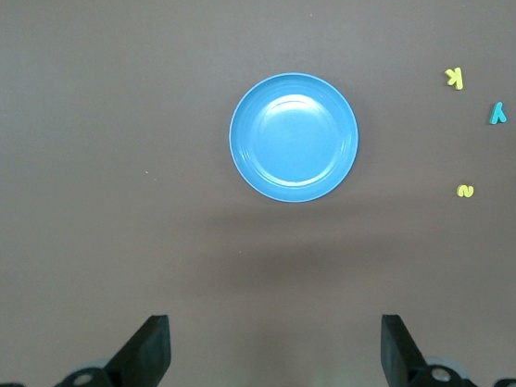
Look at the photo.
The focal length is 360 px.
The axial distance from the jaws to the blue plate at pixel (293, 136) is 41.3 cm.
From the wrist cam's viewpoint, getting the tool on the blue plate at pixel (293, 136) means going up.
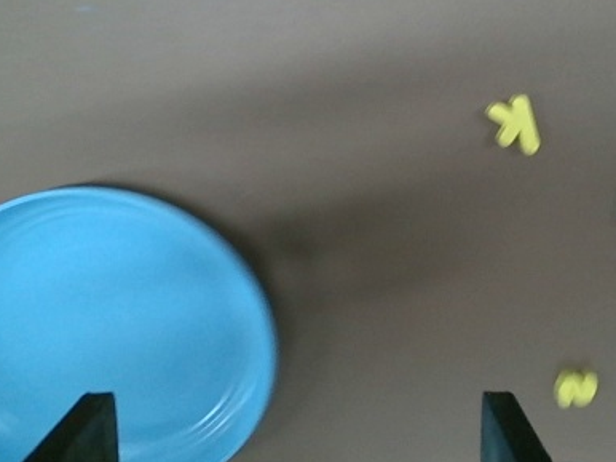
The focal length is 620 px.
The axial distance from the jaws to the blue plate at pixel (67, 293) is 18.5 cm.
